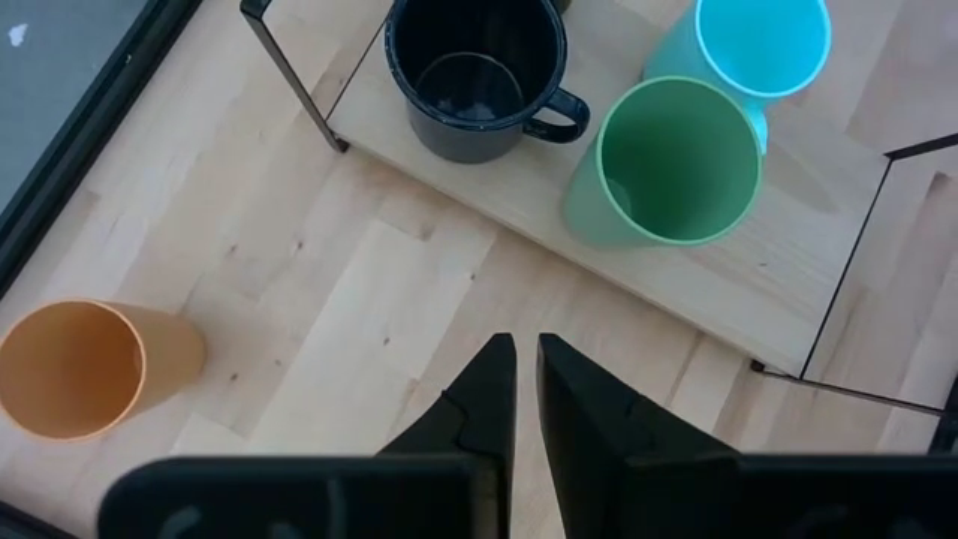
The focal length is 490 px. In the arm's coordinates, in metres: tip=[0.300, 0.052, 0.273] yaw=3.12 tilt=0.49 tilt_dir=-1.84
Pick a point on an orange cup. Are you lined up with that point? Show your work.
Orange cup: pixel (80, 367)
Where the gripper would land: (451, 342)
Error right in the image ~ -0.242 m
Error up in the image ~ -0.013 m
Image right, in the arm's axes = (cos(yaw), sin(yaw)) = (cos(3.12), sin(3.12)) = (-1.000, 0.022)
Image up, in the arm's axes = (-sin(yaw), cos(yaw)) = (-0.022, -1.000)
Move = error right * image right + error up * image up = -0.242 * (-1.000, 0.022) + (-0.013) * (-0.022, -1.000) = (0.242, 0.008) m
New position = tip + move = (0.300, 0.052) + (0.242, 0.008) = (0.542, 0.060) m
Distance to move = sqrt(0.242**2 + 0.008**2) = 0.242 m
Lined up (within 0.02 m)? 0.242 >= 0.02, so no
